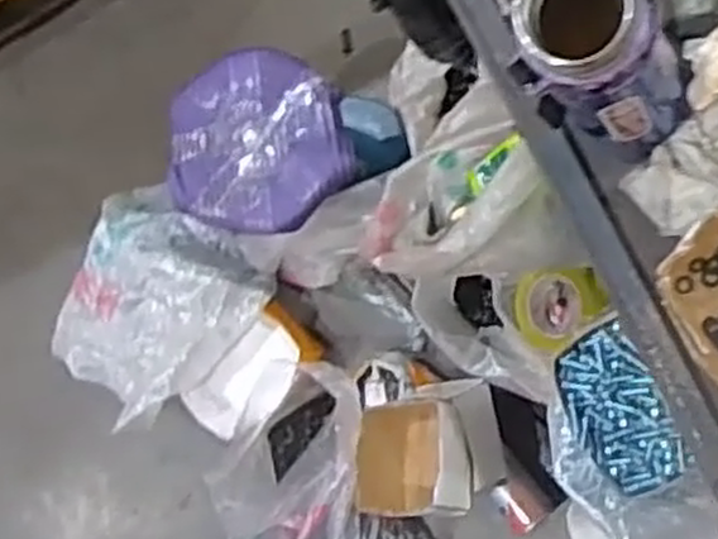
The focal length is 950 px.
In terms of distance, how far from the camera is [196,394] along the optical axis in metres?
1.51

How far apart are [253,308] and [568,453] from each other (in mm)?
576

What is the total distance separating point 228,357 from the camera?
1.53m

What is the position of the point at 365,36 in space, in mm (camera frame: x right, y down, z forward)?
(18, -353, 1482)

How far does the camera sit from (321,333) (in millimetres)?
1456

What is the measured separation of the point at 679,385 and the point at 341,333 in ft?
2.77

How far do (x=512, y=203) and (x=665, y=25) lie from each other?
10.12 inches

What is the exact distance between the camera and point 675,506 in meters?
0.96

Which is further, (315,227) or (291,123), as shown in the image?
(315,227)

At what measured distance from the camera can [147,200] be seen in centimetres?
154.4

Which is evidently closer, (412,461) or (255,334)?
(412,461)

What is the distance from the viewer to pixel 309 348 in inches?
57.50

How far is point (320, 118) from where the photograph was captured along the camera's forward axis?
46.48 inches

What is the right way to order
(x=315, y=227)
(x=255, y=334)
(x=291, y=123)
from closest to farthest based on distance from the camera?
(x=291, y=123) → (x=315, y=227) → (x=255, y=334)

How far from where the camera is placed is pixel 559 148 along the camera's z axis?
0.68m

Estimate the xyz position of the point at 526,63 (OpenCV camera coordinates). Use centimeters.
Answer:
(9.0, -11.0, 50.5)

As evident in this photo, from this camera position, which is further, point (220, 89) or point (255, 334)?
point (255, 334)

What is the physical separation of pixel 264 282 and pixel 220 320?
3.16 inches

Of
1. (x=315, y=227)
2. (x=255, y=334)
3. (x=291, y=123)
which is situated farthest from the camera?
(x=255, y=334)

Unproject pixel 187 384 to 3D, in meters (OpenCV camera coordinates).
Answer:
(-0.232, 0.165, 1.492)

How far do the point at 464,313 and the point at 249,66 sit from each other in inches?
16.33

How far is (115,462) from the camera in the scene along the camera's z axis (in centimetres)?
158.5

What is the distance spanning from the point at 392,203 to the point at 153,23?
78.8 centimetres
